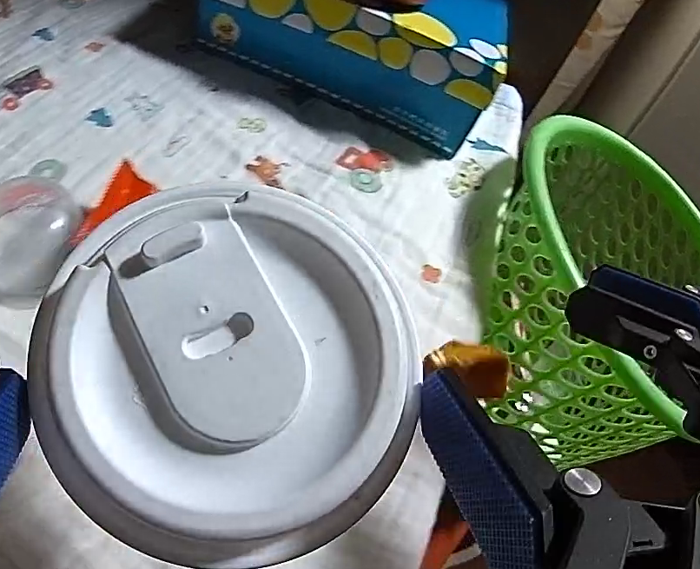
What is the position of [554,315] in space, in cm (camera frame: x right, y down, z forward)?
(12.3, 2.0, 30.4)

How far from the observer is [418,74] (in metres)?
0.333

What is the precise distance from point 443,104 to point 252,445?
30.6 centimetres

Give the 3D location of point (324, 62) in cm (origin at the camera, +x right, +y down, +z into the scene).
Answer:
(-1.3, -15.4, 35.1)

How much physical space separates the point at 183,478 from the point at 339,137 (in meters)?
0.298

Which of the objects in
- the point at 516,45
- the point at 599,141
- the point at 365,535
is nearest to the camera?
the point at 365,535

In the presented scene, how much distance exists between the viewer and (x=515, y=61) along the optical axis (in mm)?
459

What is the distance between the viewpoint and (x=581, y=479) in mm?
81

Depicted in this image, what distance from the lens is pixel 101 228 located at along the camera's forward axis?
109mm

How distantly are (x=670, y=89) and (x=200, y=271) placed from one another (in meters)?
0.747

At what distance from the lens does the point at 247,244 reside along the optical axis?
0.115 m

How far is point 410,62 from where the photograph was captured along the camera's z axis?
0.328 meters

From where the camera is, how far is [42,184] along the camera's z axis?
10.08 inches

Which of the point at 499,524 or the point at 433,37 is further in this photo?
the point at 433,37

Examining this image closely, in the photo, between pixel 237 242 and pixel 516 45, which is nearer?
pixel 237 242

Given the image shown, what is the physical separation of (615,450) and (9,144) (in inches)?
18.02

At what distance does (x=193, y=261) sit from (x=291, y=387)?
34 millimetres

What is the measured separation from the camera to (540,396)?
0.337m

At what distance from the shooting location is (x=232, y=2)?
324mm

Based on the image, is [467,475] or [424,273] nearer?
[467,475]

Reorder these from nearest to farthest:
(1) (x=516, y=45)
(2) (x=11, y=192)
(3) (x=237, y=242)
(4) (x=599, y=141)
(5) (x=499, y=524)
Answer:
(5) (x=499, y=524) < (3) (x=237, y=242) < (2) (x=11, y=192) < (4) (x=599, y=141) < (1) (x=516, y=45)

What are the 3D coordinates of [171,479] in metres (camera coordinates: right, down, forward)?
(-0.033, 0.038, 0.095)

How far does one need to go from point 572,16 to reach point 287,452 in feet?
1.523
